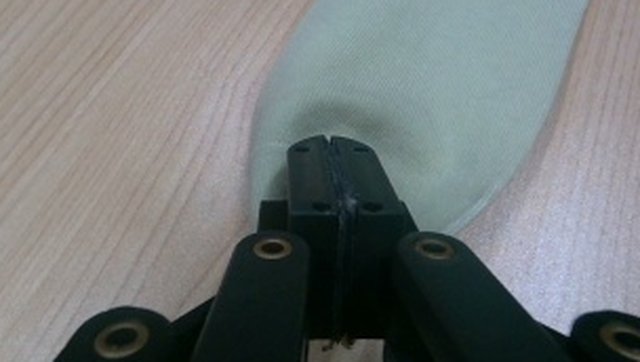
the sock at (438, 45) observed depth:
130 mm
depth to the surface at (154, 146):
123 mm
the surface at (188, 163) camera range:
121 mm
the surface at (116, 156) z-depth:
122 mm
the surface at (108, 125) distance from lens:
127 mm
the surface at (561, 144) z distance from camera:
121 mm
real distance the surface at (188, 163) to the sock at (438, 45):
77 mm
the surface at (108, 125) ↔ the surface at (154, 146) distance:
17 mm
